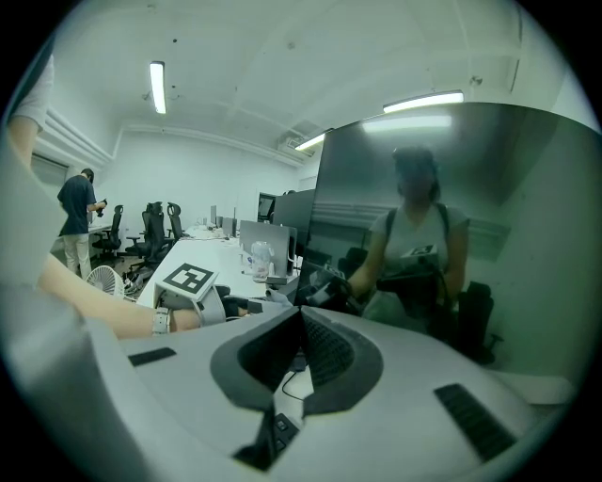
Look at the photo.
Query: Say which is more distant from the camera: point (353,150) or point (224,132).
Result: Point (224,132).
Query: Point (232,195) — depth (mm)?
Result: 3164 millimetres.
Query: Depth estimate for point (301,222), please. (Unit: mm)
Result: 772 millimetres.
